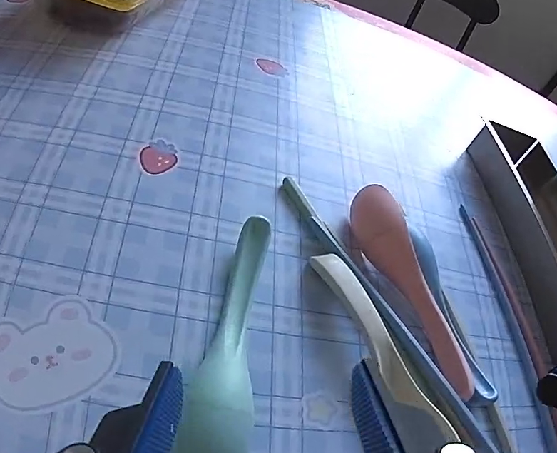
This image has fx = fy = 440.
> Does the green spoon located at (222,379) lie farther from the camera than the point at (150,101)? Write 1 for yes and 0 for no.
0
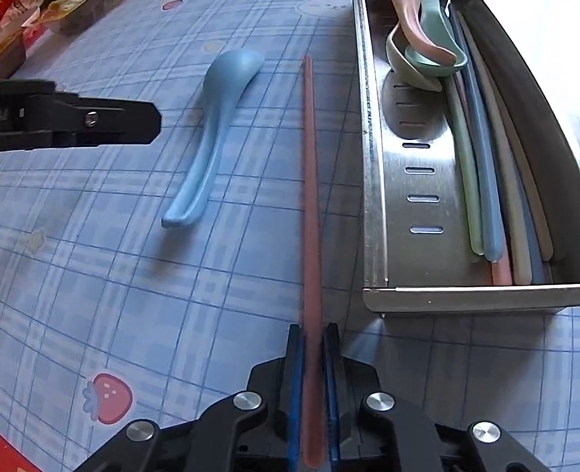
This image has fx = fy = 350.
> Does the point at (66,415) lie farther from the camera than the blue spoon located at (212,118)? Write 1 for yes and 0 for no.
0
